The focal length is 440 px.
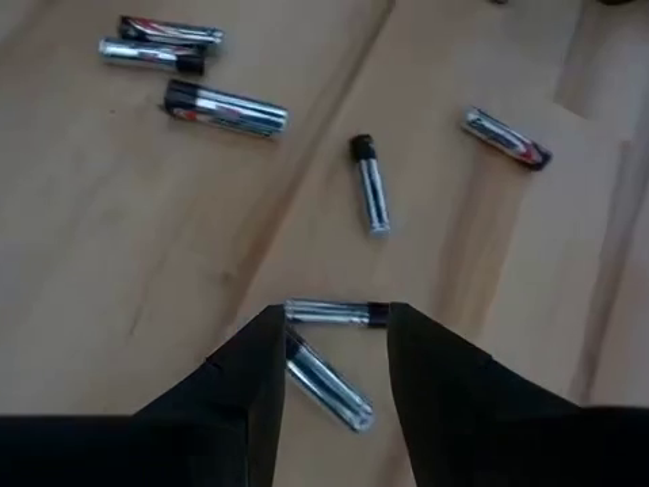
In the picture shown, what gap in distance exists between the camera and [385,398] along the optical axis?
0.169 metres

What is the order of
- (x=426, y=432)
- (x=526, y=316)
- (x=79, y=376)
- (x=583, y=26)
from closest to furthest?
1. (x=426, y=432)
2. (x=79, y=376)
3. (x=526, y=316)
4. (x=583, y=26)

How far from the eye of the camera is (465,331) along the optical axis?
18.5 cm

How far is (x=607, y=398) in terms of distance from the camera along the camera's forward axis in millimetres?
192

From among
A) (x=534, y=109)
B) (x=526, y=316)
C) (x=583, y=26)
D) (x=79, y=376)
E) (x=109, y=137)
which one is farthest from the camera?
(x=583, y=26)

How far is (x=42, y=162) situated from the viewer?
0.162m

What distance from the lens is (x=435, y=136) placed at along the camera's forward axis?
0.209m

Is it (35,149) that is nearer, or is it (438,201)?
(35,149)

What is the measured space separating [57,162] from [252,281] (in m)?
0.089

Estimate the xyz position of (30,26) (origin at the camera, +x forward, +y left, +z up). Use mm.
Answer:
(176, 125, 92)

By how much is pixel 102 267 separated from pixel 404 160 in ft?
0.438

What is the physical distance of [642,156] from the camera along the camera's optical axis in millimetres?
236

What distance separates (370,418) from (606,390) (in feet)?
0.343

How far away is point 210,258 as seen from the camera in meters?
0.167

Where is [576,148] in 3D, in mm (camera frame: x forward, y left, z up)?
(227, -122, 46)

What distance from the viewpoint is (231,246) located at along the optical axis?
171mm

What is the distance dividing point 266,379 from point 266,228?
0.108 m

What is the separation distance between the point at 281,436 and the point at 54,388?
0.079 meters

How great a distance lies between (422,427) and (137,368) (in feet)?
0.352

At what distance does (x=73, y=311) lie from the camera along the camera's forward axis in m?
0.150

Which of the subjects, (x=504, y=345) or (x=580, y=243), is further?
(x=580, y=243)

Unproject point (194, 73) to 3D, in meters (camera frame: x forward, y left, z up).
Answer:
(0.187, 0.056, 0.073)

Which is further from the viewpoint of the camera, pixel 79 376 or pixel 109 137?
pixel 109 137
